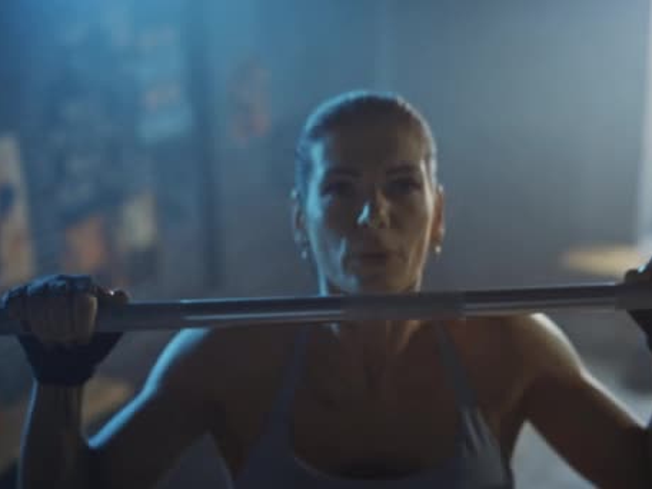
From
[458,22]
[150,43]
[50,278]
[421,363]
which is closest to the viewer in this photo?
[50,278]

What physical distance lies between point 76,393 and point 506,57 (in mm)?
3119

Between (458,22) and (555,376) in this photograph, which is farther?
(458,22)

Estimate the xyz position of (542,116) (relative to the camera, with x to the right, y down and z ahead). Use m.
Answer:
(0.76, -0.45, 4.15)

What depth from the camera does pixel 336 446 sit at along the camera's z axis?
1.34 m

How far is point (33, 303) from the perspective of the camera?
117 centimetres

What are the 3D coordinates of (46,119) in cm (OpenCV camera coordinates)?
(-75, -33, 319)

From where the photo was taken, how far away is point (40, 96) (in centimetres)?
316

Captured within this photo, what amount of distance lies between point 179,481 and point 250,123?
4.21 feet

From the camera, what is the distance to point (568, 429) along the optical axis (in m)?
1.35

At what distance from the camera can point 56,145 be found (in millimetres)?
3251

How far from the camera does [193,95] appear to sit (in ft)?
12.3

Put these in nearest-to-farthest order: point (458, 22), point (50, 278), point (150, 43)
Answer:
point (50, 278) → point (150, 43) → point (458, 22)

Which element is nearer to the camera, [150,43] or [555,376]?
[555,376]

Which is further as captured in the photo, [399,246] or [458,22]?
[458,22]

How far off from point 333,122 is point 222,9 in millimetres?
2491

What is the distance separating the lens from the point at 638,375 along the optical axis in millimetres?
3851

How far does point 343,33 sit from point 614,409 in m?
3.07

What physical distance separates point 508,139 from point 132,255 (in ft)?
4.72

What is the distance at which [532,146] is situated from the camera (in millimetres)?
4198

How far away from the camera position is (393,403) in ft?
4.54

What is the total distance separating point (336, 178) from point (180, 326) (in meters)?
0.27

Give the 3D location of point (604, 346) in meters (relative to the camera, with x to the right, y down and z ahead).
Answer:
(0.97, 0.36, 4.09)
